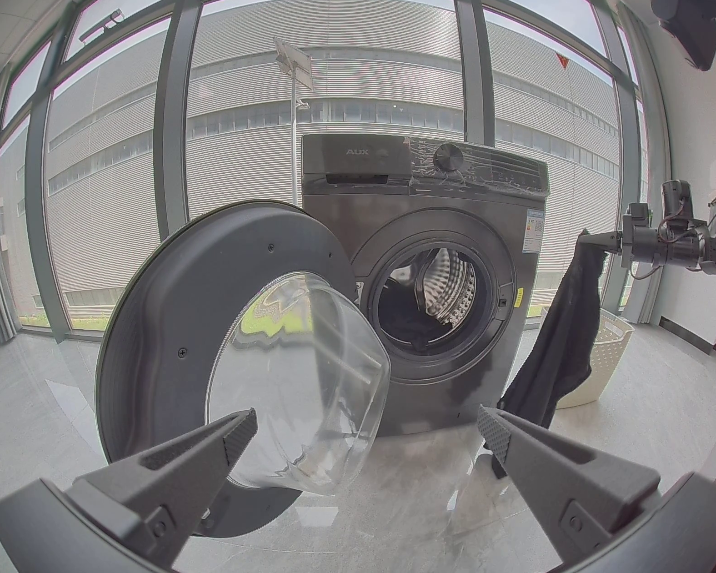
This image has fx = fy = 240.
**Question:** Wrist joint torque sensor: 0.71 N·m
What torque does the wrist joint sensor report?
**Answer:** 0.71 N·m

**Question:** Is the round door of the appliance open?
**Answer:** Yes, the round door is swung open.

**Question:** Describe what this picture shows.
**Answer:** A robot gripper faces an open front-loading washing machine by large windows, while another robot arm on the right holds a dark cloth near a basket.

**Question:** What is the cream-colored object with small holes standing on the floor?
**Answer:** A laundry basket

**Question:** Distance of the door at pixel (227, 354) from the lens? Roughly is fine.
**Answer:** That's 0.19 m.

